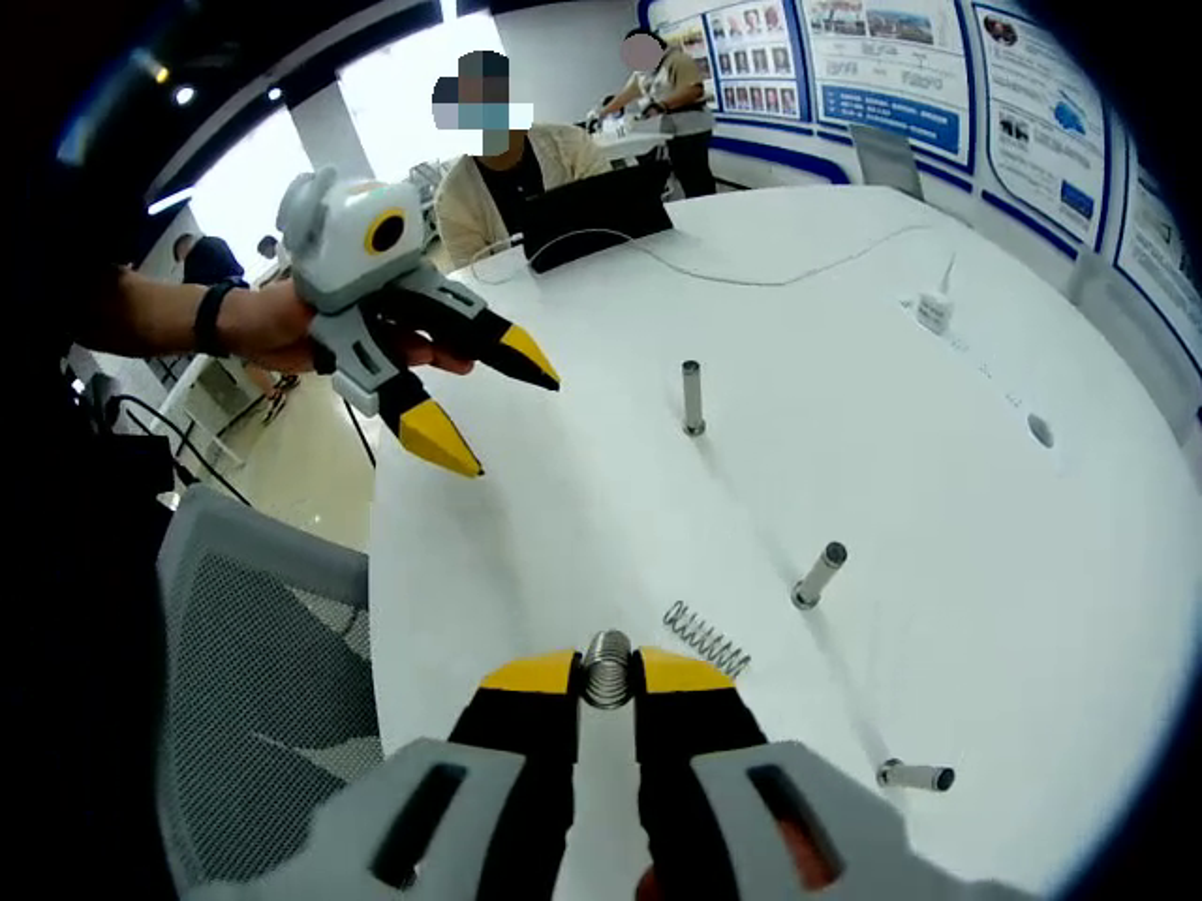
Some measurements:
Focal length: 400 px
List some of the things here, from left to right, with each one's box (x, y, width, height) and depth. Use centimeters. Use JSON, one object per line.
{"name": "metal cylindrical post", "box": [682, 360, 24, 77], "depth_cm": 26.8}
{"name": "metal cylindrical post", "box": [793, 542, 54, 68], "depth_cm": 17.9}

